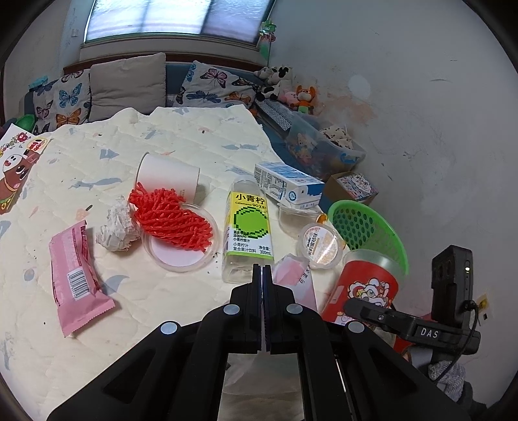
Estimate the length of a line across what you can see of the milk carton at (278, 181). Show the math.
Actual size ≈ 11.8 cm
Edges: (254, 170), (319, 200)
Apparent size = √((319 - 254)² + (200 - 170)²) = 72 px
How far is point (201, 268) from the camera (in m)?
0.22
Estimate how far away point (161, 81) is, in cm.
104.1
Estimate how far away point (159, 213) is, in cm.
18.2
